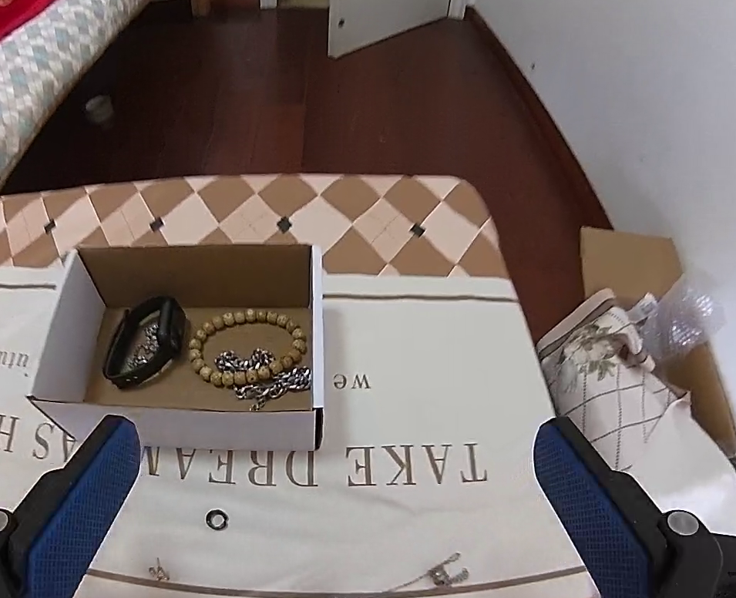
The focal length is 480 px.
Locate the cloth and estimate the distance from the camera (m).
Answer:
(417, 401), 0.339 m

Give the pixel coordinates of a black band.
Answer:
[147,343]

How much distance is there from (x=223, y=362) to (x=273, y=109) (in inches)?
46.50

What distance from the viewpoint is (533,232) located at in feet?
3.732

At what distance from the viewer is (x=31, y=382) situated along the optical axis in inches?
9.16

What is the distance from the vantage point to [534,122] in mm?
1430

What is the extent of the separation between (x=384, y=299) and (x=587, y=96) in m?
1.082

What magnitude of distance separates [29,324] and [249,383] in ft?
0.685

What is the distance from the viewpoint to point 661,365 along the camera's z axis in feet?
2.449

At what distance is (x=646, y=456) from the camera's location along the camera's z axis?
57.7cm

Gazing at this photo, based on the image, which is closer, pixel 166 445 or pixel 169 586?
pixel 169 586

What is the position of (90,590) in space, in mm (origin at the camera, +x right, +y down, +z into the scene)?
(-174, 192, 225)

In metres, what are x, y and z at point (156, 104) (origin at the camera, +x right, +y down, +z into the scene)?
(-0.669, -0.621, 1.317)

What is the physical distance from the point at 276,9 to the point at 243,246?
79.56 inches

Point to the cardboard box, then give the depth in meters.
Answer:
[62,370], 0.271 meters

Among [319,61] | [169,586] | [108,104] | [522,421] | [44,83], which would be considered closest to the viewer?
[169,586]

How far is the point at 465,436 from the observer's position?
0.326m

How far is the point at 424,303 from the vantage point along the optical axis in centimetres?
39.0

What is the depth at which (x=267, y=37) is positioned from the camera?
165.0 cm
